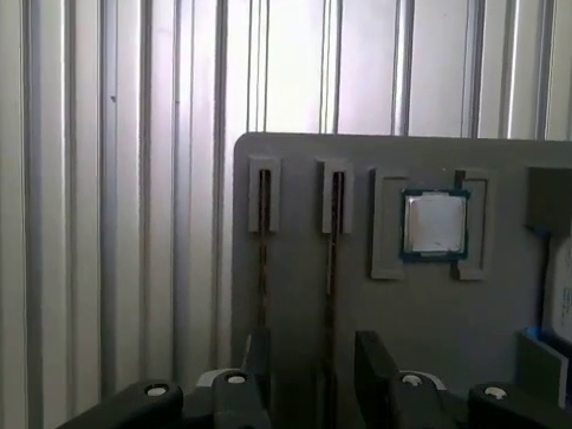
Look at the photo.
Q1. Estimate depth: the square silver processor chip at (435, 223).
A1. It's 242 millimetres away.

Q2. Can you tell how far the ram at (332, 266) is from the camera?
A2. 250 millimetres or so.

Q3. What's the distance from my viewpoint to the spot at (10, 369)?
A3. It's 258 millimetres away.

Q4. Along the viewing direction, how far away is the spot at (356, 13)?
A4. The camera is 247 millimetres from the spot at (356, 13).

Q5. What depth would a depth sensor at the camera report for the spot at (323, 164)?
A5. Approximately 245 millimetres.

